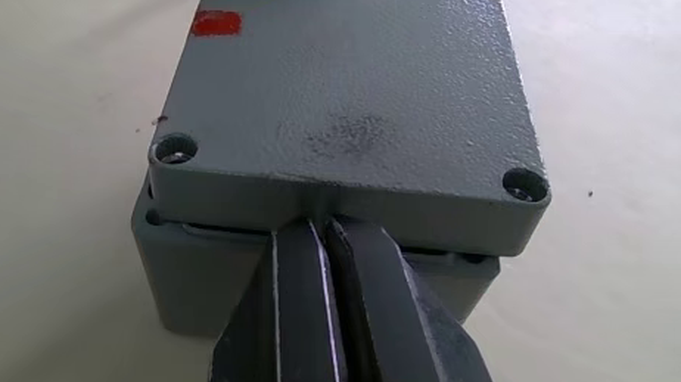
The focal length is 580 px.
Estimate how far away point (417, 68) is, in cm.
11.5
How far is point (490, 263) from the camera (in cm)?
10.4
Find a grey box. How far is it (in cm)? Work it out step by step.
Location: (354, 89)
Endpoints: (173, 83), (530, 119)
Size in pixels = sqrt((530 - 173)^2 + (119 - 83)^2) = 359 px
Physical size ≈ 6.7 cm
Distance from the camera = focal length * physical size / size in pixels = 580 * 6.7 / 359 = 10.8 cm
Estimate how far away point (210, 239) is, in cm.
10.5
